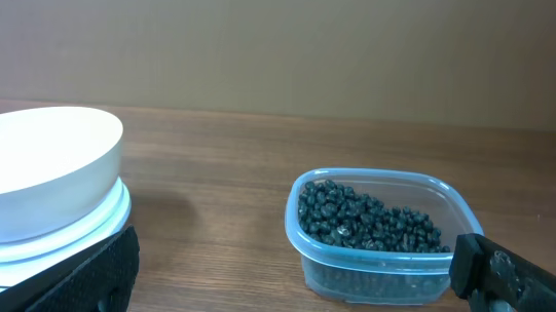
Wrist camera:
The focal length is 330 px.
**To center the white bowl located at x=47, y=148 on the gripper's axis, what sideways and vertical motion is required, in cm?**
28.4cm to the left and 10.3cm down

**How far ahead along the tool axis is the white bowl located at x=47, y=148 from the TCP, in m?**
Roughly 0.250m

